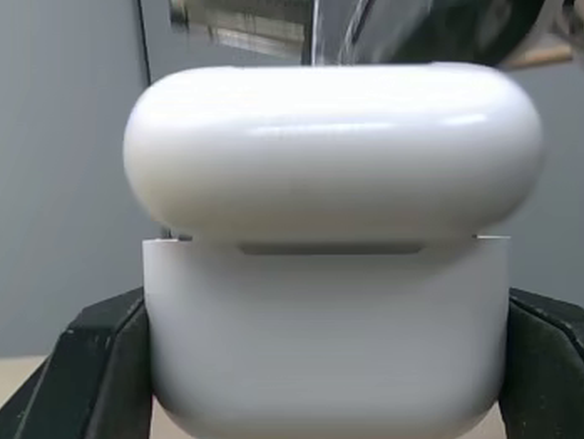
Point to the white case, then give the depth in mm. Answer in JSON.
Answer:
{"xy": [328, 277], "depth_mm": 85}

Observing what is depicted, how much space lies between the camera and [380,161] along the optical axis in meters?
0.073

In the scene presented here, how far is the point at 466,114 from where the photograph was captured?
7.2 cm

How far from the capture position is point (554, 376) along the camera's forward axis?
77 millimetres

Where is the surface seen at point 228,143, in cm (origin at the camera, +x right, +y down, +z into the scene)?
(-0.7, -0.8, 7.1)

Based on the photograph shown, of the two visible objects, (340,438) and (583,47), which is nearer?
(340,438)

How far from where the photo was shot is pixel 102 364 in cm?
7.2

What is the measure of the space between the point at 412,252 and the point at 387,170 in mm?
16

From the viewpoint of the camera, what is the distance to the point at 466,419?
0.085 meters

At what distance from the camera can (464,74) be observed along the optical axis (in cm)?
7.6

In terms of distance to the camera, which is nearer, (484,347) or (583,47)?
(484,347)

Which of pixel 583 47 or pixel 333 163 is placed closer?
pixel 333 163

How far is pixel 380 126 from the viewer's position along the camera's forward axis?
7.2 cm

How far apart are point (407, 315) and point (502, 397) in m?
0.020

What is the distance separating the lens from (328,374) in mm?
85

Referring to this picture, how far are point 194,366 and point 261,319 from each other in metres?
0.011

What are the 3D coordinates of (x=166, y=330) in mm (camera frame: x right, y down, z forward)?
(-17, 15, 87)
